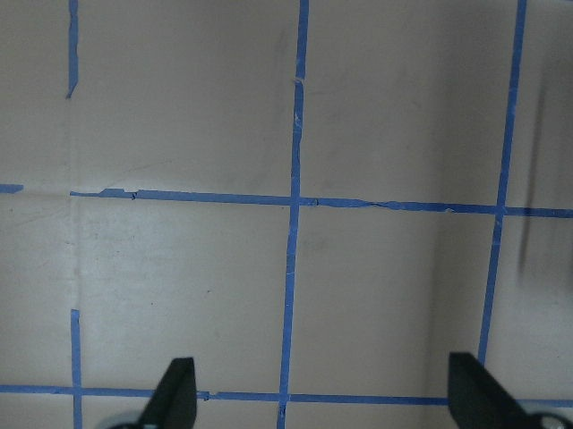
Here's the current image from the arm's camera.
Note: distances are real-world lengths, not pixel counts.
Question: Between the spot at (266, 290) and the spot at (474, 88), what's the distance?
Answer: Roughly 12.8 inches.

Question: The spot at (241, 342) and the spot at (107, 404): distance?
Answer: Roughly 7.0 inches.

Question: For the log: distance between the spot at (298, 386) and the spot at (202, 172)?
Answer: Roughly 10.9 inches.

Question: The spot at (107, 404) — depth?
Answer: Roughly 19.6 inches.

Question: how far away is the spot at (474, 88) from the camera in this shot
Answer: Roughly 18.2 inches.

